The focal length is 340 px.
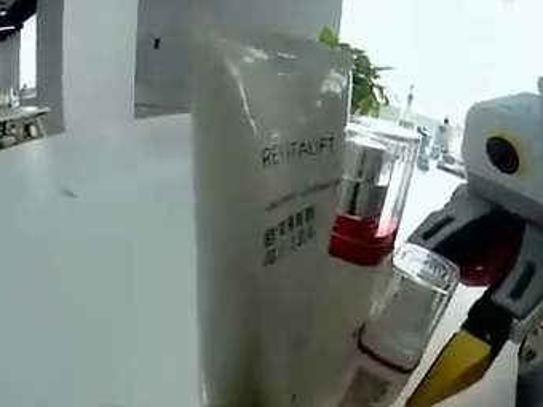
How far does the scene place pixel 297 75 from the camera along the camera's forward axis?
0.228 feet

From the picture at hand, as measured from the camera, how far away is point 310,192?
0.081m

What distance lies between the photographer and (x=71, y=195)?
1.444 ft

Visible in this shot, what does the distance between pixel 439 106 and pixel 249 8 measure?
167.9 cm

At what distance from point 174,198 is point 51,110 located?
254.6 cm

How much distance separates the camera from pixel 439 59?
76.55 inches

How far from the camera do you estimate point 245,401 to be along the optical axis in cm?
8.8

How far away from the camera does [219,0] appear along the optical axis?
8.655 feet

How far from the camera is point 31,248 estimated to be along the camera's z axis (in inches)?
11.85

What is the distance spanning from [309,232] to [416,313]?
0.060 metres

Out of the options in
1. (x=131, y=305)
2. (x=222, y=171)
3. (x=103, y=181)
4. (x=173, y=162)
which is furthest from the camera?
(x=173, y=162)

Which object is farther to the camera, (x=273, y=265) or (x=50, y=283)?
(x=50, y=283)

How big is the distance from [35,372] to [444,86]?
2.441 metres

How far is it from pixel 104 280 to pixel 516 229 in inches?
12.71

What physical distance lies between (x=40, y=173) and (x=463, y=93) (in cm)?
231.8

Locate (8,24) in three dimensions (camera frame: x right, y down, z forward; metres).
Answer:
(-4.042, -3.306, 3.729)

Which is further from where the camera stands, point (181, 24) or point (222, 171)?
point (181, 24)

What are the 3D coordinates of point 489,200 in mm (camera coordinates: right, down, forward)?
(139, -10, 183)

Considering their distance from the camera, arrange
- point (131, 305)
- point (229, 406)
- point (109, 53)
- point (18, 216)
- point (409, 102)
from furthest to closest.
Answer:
point (109, 53) > point (409, 102) > point (18, 216) > point (131, 305) > point (229, 406)

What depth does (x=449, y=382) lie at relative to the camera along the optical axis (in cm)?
12.2

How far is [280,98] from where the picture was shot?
67mm

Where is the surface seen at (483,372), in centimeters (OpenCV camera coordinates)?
(10.7, 7.4, 12.6)
